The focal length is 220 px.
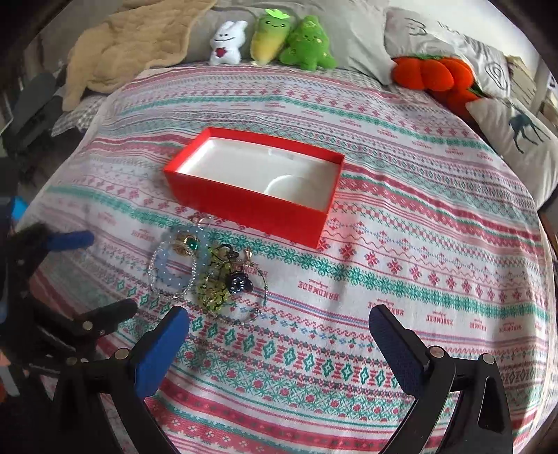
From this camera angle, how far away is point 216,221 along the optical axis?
0.234 meters

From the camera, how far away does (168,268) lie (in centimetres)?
20.5

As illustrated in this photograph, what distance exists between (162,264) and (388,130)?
0.419 meters

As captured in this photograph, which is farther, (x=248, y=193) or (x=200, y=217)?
(x=200, y=217)

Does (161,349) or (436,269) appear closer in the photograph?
(161,349)

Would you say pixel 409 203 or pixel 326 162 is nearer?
pixel 326 162

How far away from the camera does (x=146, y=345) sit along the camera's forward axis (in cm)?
6.8

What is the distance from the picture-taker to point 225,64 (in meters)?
0.488

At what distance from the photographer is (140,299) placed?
18.5 cm

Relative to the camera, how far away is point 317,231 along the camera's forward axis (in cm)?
19.2

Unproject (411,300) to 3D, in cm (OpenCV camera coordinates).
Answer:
(13.5, 5.7, 18.8)

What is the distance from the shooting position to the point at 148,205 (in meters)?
0.242

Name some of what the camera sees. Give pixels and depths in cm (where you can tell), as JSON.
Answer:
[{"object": "small white plush rabbit", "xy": [226, 42]}, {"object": "green plush tree", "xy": [307, 42]}, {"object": "white bedspread", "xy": [401, 251], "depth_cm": 21.6}, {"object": "beige quilted blanket", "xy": [132, 38]}, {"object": "grey pillow", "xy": [352, 38]}, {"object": "white cushion", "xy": [520, 139]}]

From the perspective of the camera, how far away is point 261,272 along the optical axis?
204mm

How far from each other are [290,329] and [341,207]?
148mm

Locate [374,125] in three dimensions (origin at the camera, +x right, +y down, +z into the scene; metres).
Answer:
(0.174, -0.222, 0.325)

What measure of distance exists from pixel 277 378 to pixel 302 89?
47.4cm

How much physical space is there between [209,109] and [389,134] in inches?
13.47
